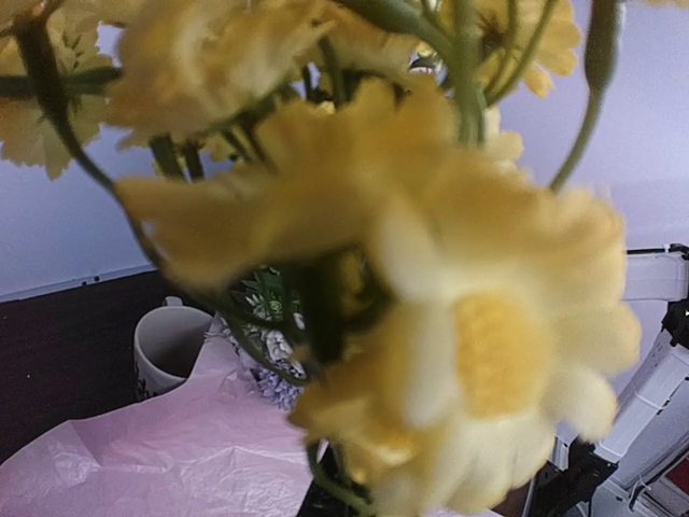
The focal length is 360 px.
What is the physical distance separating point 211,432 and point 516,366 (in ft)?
1.12

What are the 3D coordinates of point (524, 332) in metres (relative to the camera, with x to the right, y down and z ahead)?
(0.027, 0.010, 0.052)

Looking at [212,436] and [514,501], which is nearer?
[212,436]

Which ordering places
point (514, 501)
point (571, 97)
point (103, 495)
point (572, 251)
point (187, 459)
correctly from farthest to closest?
point (571, 97) → point (514, 501) → point (187, 459) → point (103, 495) → point (572, 251)

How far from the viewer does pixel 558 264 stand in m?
0.05

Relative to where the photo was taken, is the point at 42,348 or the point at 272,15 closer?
the point at 272,15

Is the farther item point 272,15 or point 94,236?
point 94,236

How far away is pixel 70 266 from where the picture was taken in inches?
17.16

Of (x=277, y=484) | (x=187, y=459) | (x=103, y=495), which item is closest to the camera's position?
(x=103, y=495)

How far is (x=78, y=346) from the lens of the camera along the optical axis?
0.36 metres

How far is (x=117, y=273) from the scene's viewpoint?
0.51m

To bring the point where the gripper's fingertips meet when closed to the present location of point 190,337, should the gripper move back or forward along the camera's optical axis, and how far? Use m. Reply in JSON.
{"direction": "forward", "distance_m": 0.242}

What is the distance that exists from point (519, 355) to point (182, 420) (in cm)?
32.3

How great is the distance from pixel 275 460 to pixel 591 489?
454mm

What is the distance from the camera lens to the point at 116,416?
261 millimetres

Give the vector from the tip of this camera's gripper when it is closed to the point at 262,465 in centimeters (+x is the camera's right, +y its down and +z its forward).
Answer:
(-9.8, 15.7, 24.7)

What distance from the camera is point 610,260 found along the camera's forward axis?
49 mm

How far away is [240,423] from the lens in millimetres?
322

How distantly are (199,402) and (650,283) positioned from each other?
19.15 inches

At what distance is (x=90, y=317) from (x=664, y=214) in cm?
93.1

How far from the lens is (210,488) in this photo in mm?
304

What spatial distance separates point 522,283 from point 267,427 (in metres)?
0.34

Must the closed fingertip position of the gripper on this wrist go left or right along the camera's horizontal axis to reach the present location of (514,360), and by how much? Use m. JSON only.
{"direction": "right", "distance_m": 0.024}

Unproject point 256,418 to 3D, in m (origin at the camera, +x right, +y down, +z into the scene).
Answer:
(-0.094, 0.145, 0.325)

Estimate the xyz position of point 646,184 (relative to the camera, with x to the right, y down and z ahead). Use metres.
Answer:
(0.515, -0.149, 0.481)

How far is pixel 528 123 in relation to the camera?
22.67 inches

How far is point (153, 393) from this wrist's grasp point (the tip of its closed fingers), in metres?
0.25
